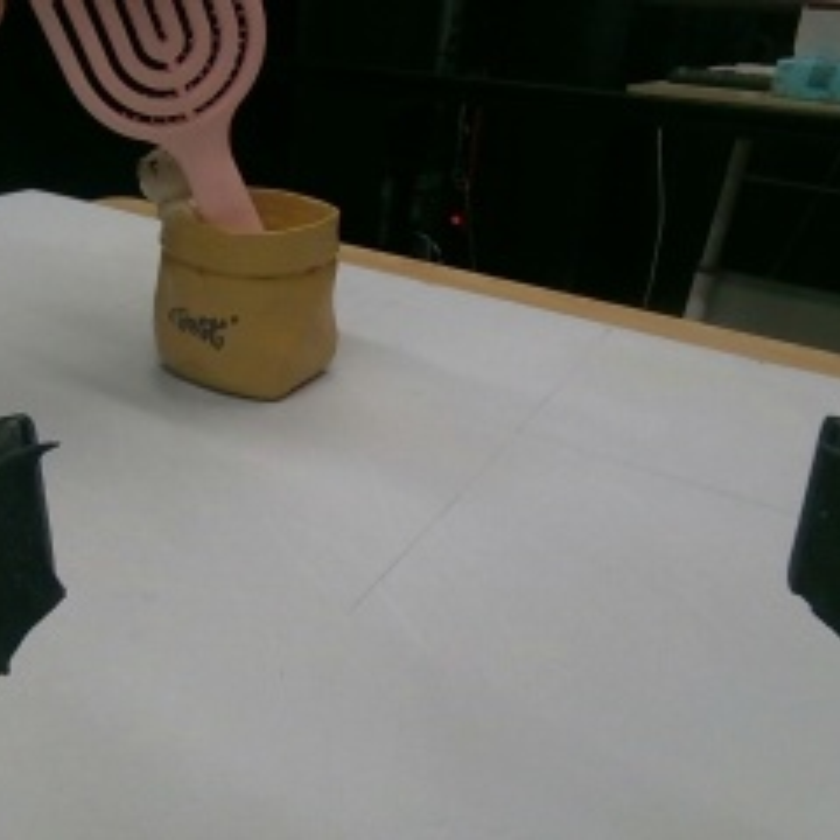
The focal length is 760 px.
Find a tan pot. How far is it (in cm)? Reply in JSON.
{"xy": [246, 320], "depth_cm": 31.7}
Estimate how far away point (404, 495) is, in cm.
27.8
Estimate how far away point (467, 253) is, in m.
2.04
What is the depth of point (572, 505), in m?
0.28
